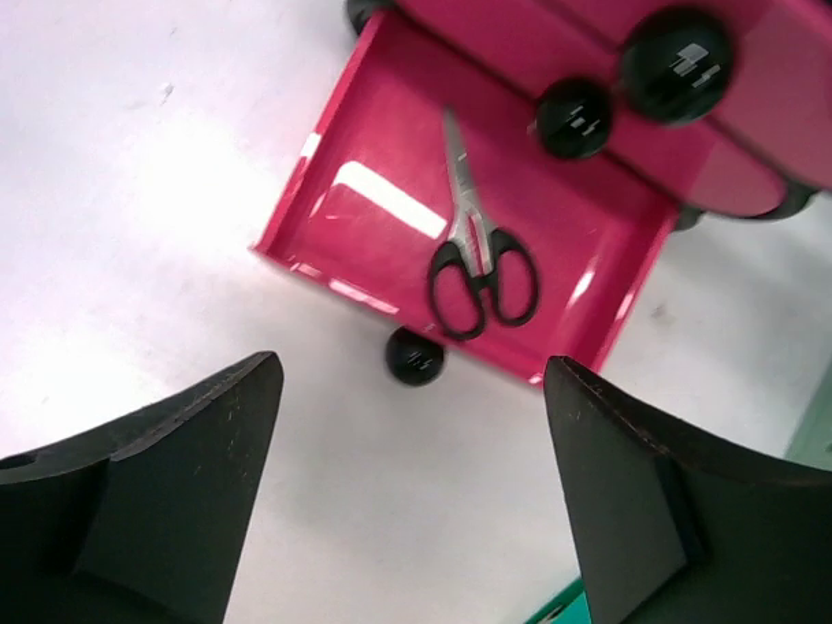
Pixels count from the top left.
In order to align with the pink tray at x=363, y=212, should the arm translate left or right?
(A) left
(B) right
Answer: A
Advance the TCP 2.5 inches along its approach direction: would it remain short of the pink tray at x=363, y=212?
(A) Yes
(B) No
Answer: A
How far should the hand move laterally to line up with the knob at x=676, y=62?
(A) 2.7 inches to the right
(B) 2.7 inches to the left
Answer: A
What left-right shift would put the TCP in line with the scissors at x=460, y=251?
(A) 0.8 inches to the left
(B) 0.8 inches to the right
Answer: B
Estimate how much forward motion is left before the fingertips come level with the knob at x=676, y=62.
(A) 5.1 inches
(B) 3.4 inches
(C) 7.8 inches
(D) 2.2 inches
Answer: D
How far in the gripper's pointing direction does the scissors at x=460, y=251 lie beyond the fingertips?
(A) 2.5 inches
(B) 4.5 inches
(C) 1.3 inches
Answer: B
